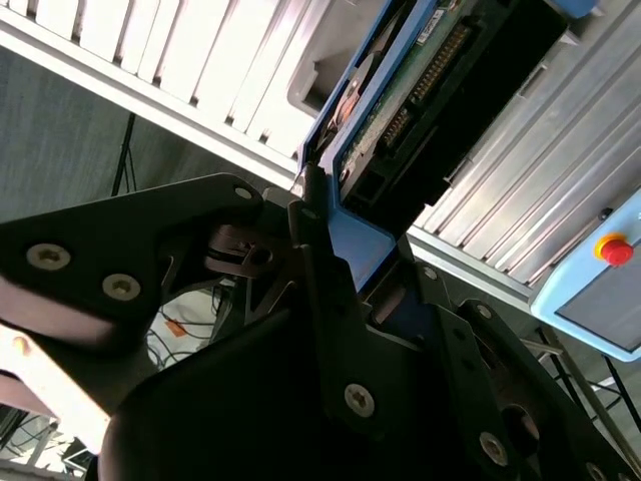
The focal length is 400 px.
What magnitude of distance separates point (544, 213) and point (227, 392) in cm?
50.3

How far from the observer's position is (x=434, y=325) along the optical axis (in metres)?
0.100

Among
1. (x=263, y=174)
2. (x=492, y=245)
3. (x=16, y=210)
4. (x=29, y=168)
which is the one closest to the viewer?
(x=263, y=174)

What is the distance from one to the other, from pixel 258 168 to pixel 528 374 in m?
0.379

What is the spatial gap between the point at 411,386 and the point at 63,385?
0.065 metres

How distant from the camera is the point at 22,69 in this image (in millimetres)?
1149

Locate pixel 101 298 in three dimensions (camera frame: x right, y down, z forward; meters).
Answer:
(-0.037, 0.010, 0.067)

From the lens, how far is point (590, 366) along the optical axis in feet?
5.980

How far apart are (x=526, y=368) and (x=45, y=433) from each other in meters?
2.352

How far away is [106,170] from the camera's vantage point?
51.72 inches

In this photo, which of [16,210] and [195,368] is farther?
[16,210]

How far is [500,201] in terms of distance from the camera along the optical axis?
18.38 inches

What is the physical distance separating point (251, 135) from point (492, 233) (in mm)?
313

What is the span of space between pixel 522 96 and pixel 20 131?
145.4 cm

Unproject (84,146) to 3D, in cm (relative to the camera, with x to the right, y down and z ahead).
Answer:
(-75.8, -29.2, 127.0)

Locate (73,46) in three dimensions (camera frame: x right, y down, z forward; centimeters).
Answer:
(-23.7, -18.4, 37.8)

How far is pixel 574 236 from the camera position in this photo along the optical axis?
0.493 meters

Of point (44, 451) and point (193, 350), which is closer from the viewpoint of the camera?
point (193, 350)

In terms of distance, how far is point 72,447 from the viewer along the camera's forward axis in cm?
181.9

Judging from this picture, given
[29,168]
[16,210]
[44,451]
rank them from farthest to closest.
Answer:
[44,451], [16,210], [29,168]

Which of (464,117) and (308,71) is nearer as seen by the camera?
(464,117)

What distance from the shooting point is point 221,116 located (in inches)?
16.35

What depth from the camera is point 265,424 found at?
6.4 centimetres
